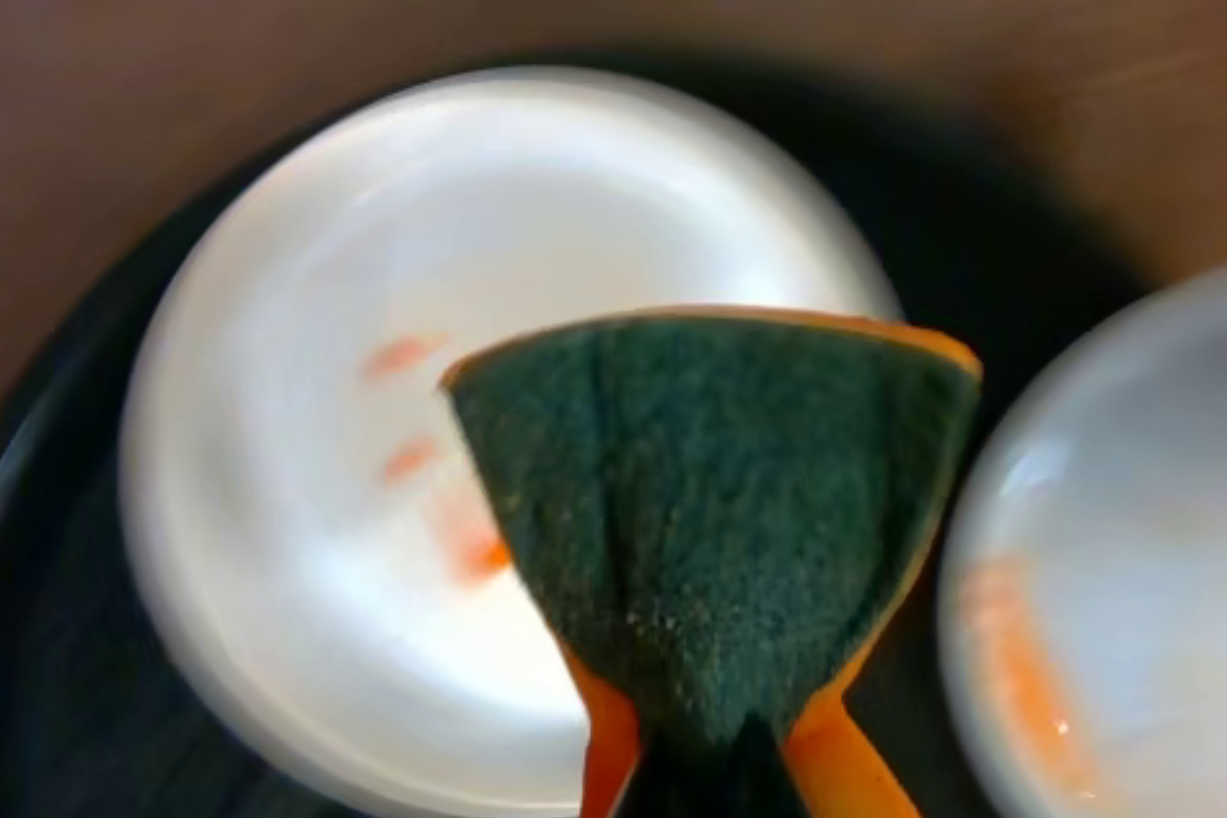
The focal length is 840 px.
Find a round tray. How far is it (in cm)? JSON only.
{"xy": [91, 816], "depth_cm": 19.8}
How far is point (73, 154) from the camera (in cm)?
22.6
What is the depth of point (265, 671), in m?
0.20
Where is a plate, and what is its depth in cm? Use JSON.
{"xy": [529, 198], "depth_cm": 23.4}
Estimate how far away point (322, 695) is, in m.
0.20
